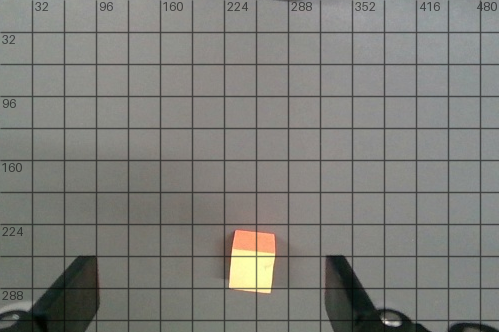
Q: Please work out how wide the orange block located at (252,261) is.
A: Approximately 6.2cm.
